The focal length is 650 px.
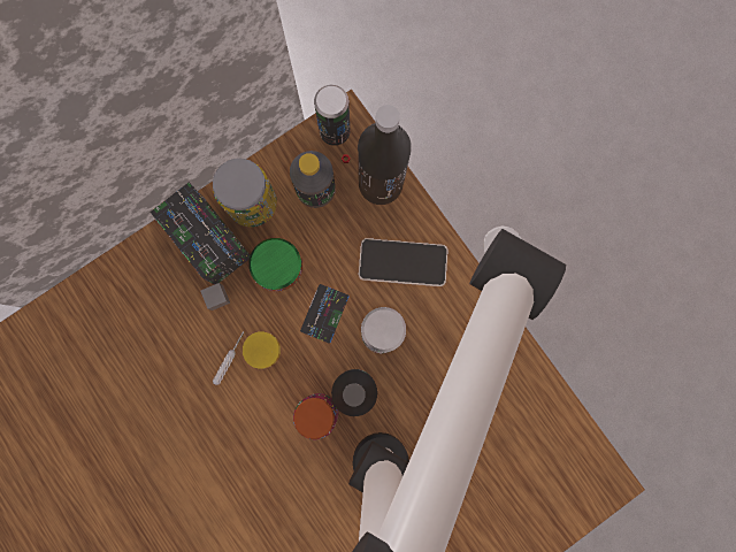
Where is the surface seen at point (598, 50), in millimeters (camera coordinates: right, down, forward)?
(747, -732, 2099)

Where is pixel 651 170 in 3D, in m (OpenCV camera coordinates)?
(0.895, -0.332, 2.046)

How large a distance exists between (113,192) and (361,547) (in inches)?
50.88

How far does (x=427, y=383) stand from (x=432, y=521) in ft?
1.88

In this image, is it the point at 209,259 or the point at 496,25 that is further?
the point at 496,25

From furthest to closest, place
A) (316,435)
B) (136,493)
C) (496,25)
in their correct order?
(496,25)
(136,493)
(316,435)

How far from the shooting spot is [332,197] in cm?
109.4

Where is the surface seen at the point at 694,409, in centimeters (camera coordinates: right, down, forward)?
(98.0, 40.3, 194.8)

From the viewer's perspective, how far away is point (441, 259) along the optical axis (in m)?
1.08

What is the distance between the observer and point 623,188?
6.686 feet

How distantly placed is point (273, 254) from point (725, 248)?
159.2 centimetres

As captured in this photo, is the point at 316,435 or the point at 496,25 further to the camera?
the point at 496,25

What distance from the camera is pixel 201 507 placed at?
40.48 inches

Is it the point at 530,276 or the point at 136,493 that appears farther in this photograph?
the point at 136,493

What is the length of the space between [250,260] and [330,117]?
0.858 ft

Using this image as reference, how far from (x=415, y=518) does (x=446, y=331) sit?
1.962ft

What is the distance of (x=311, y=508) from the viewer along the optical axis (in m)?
1.03

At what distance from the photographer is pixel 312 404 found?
0.95m

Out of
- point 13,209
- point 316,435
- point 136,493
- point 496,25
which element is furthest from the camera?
point 496,25

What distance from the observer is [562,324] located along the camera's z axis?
6.491 feet

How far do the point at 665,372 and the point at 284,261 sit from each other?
141.7 centimetres

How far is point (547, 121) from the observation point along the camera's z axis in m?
2.06

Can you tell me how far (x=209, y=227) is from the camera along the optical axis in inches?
39.14
